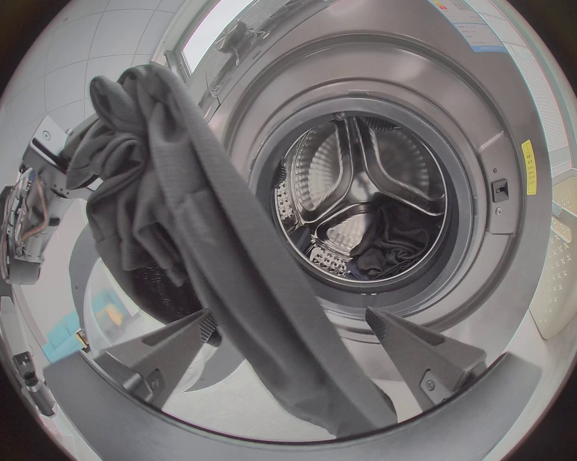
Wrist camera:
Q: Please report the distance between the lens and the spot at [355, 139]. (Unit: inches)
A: 14.4 inches
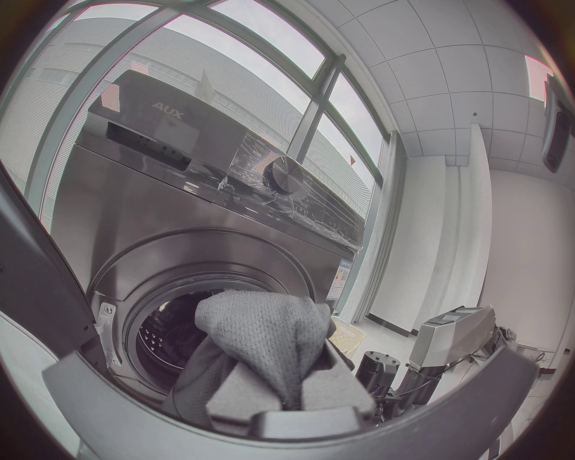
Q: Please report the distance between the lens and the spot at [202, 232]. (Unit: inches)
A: 7.4 inches
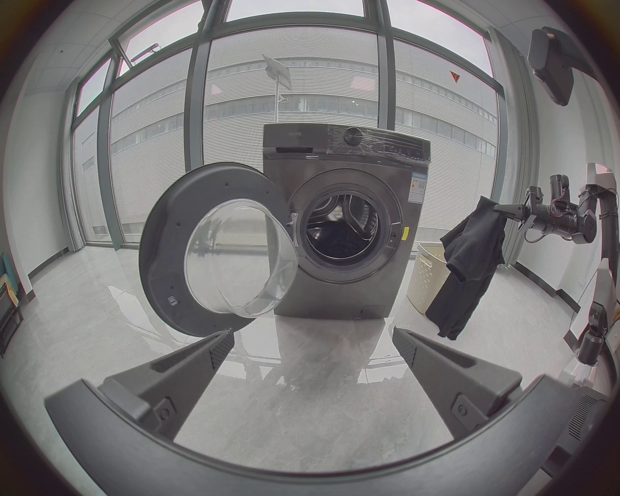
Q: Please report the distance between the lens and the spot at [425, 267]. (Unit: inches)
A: 30.3 inches
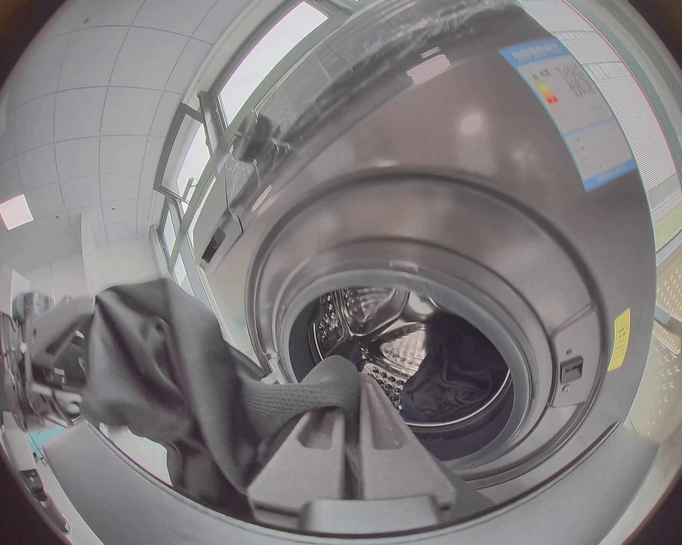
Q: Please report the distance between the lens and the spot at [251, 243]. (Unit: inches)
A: 9.1 inches
